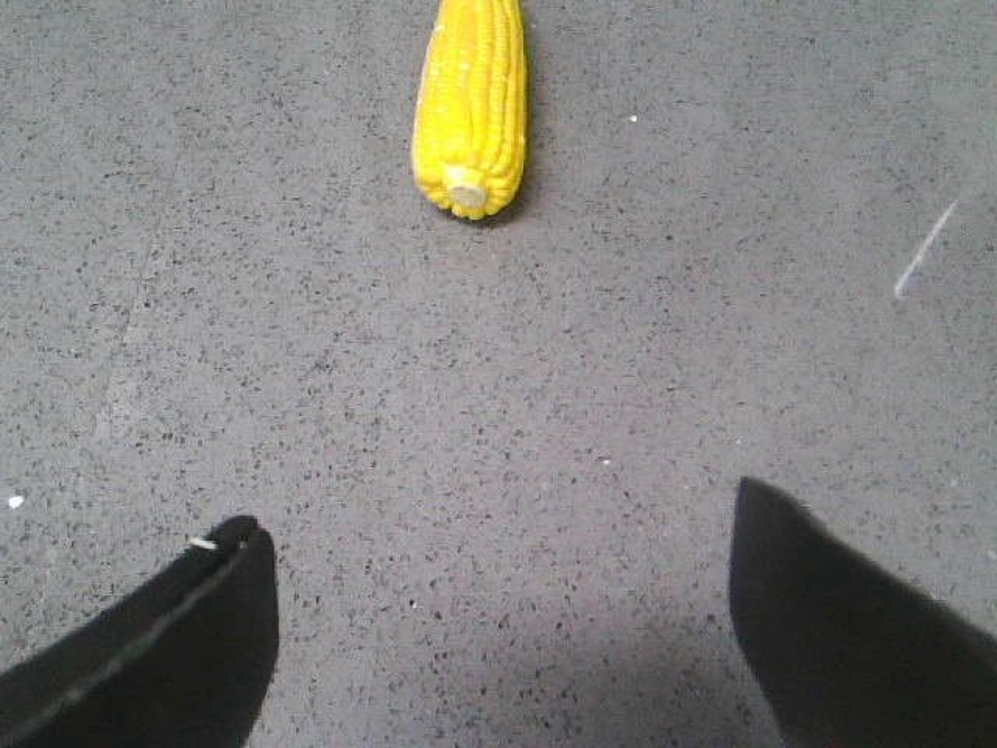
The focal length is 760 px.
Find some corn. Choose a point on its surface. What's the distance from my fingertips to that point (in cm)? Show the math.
Where the fingertips would meet: pixel (513, 566), depth ≈ 11.7 cm
Corn: pixel (469, 106), depth ≈ 33.8 cm
Forward = object depth - fingertip depth = 33.8 - 11.7 = 22.1 cm
Right of the fingertips ≈ -1.4 cm
Down from the fingertips ≈ -14.1 cm
Distance = sqrt(forward^2 + right^2 + down^2) = sqrt(22.1^2 + (-1.4)^2 + (-14.1)^2) = 26.3 cm
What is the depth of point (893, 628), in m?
0.08
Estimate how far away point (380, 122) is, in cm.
39.8
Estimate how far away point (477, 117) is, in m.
0.34
